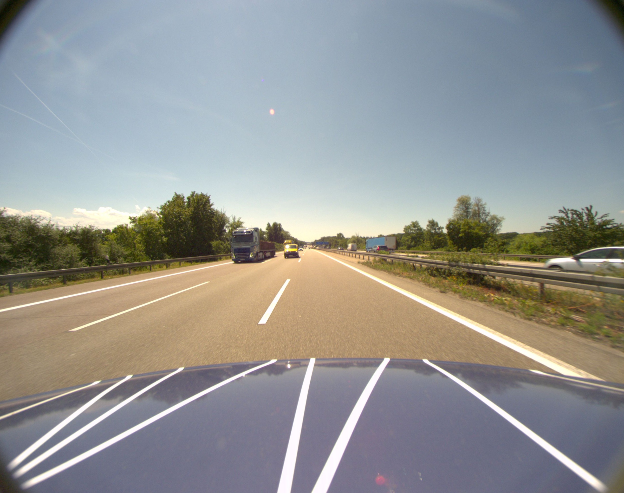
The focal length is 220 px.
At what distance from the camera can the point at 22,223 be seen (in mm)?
12426

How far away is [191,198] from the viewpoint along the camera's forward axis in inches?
1290

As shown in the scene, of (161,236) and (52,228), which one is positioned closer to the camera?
(52,228)

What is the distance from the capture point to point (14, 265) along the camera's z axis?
37.5ft

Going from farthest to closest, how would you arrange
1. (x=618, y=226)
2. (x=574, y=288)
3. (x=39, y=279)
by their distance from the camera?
(x=618, y=226), (x=39, y=279), (x=574, y=288)

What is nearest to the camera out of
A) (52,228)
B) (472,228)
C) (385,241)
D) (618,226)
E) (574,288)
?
(574,288)

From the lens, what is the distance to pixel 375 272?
525 inches

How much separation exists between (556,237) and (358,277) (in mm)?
34093

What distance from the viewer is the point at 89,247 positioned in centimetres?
1578

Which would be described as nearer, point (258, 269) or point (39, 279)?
point (39, 279)

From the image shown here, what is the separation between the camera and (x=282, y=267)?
17.7m

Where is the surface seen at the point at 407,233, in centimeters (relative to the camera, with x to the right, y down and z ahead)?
(2897, -477, 6713)

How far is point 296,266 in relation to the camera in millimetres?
18002

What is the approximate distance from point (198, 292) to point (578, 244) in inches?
1627

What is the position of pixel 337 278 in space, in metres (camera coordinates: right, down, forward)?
(1.24, 1.48, 11.09)

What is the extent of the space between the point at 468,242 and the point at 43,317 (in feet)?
156

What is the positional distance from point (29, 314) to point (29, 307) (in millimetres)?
1307

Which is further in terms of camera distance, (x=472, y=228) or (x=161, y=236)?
(x=472, y=228)

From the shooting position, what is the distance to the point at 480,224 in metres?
39.4

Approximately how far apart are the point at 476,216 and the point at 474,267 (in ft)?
143

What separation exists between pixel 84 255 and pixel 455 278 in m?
23.0

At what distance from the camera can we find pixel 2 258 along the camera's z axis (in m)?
10.7

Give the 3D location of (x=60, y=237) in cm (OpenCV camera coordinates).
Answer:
(-1727, -78, 1498)
